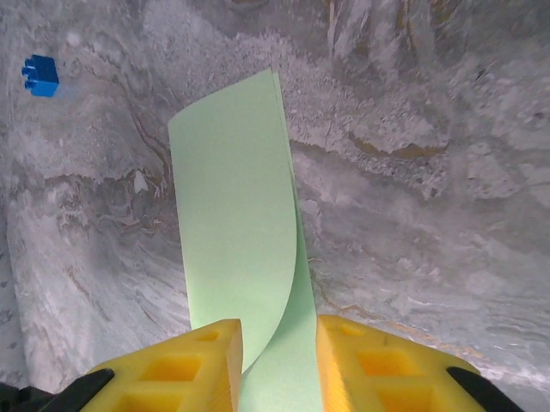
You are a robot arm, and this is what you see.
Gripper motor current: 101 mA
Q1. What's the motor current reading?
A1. 101 mA

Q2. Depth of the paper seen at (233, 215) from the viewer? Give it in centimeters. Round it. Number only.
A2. 20

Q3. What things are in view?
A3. Folded green paper, blue toy brick, yellow gripper fingers, marbled surface

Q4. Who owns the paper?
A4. I can't tell from the photo who owns it.

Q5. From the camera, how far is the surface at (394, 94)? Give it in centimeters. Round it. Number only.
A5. 13

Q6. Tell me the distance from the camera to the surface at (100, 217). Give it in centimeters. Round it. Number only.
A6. 33

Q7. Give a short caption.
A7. A gripper reaches over a folded sheet of green paper on a grey marbled surface.

